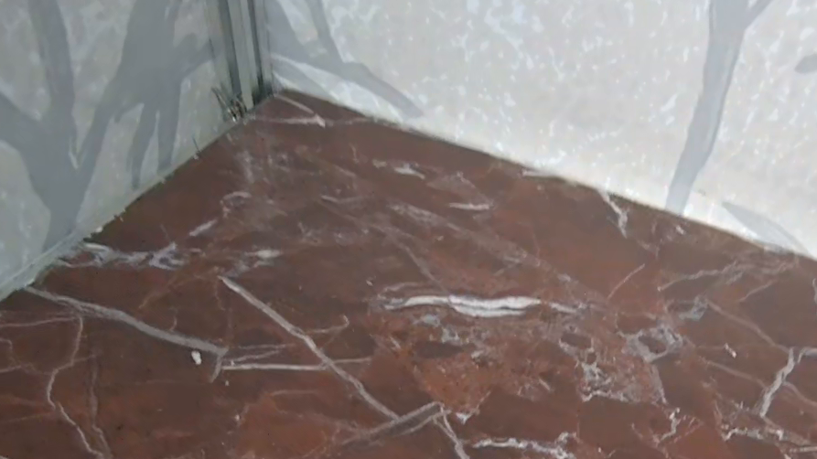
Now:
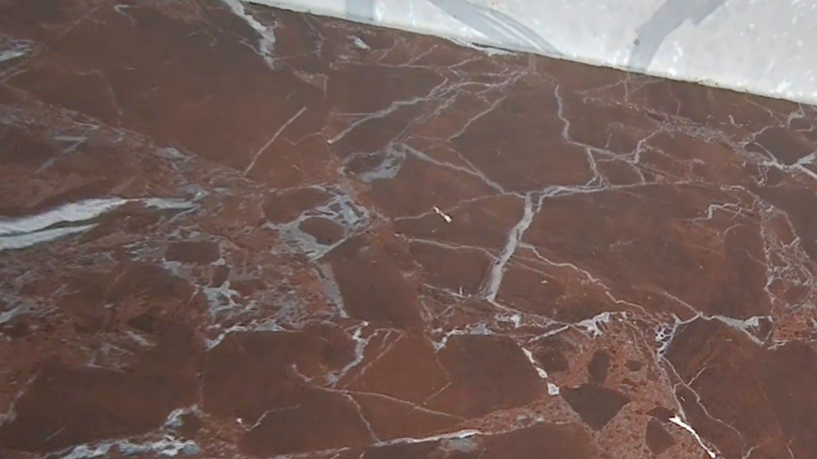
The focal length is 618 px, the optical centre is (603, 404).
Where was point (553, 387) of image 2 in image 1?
out of view
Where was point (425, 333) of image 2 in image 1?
[717, 426]
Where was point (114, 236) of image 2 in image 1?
[533, 321]
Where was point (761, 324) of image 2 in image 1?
out of view
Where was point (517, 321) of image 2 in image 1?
[780, 435]
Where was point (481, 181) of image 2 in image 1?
[758, 334]
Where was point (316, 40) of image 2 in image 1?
[651, 223]
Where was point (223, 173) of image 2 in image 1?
[594, 296]
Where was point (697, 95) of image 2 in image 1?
out of view
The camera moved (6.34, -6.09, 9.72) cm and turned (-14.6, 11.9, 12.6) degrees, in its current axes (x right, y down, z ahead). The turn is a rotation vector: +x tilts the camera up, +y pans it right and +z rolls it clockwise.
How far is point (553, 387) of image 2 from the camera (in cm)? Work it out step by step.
Match in image 1: out of view, so can't triangulate
Depth by eye ≈ 28.7 cm
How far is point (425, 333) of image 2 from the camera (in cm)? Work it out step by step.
Match in image 1: (717, 426)
Lens distortion: small
Corrected for the turn = (717, 426) rotated by (14.6, -11.9, -12.6) degrees = (574, 256)
Disparity in x = 574 - 425 = 149 px
Pixels from centre = 574 - 603 = -29 px
Depth = (focal length * move right - pixels from centre * move ahead) / disparity = (618 * 6.34 - (-29) * 9.72) / 149 = (3918.12 - (-281.88)) / 149 = 4200 / 149 = 28.2 cm
